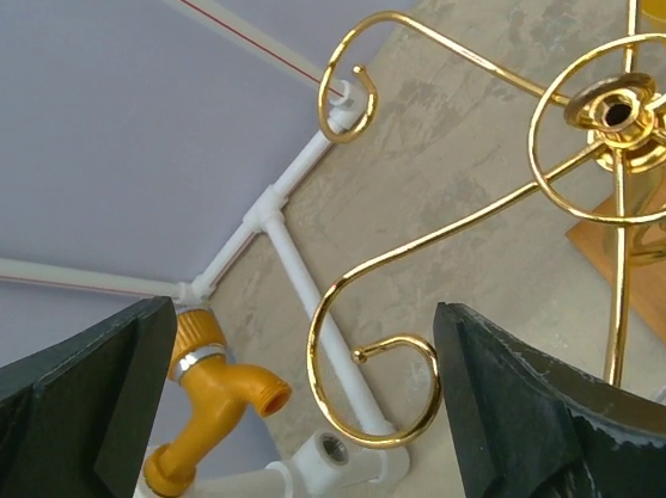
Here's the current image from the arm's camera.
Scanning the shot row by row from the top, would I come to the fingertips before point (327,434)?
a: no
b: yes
b
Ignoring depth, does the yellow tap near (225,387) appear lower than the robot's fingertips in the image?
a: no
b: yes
b
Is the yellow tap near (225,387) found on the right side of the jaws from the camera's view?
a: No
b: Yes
a
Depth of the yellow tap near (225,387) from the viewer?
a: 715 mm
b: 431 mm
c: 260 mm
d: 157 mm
c
